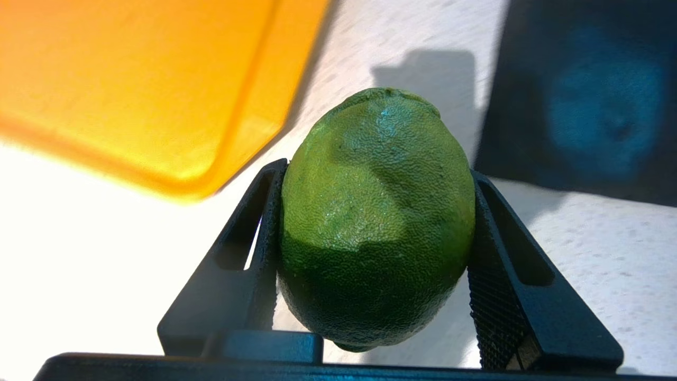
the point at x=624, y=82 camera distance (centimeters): 21.2
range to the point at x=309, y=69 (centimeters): 21.1
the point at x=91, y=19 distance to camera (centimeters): 20.5
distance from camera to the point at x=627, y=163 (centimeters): 21.8
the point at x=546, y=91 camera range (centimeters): 21.2
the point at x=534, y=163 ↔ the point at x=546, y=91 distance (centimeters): 4.5
